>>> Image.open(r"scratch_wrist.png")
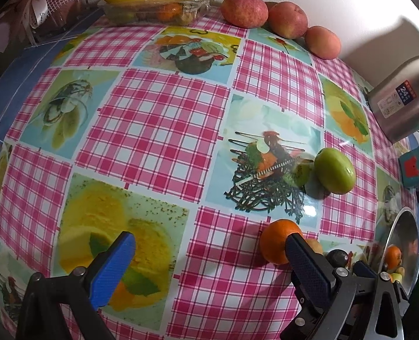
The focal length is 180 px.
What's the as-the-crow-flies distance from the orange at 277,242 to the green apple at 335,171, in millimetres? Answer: About 85 mm, straight-line.
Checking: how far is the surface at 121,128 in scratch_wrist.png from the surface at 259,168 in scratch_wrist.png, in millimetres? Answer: Just about 130 mm.
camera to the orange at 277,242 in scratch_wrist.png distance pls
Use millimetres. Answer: I'd say 111 mm.
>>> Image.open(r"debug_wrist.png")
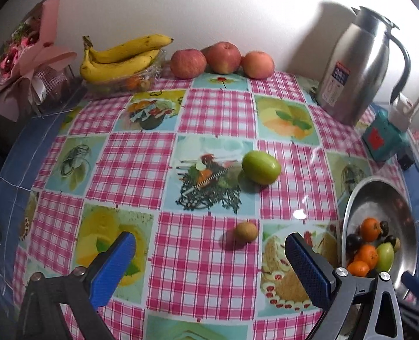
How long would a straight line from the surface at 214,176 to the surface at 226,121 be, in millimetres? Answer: The distance is about 101 mm.
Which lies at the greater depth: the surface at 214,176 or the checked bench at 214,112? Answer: The checked bench at 214,112 is more distant.
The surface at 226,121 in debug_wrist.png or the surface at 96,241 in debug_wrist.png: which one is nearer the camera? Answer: Should be the surface at 96,241 in debug_wrist.png.
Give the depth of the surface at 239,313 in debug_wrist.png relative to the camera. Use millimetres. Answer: Close to 146 mm.
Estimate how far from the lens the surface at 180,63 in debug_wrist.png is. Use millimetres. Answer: The camera is 316 mm from the surface at 180,63 in debug_wrist.png.
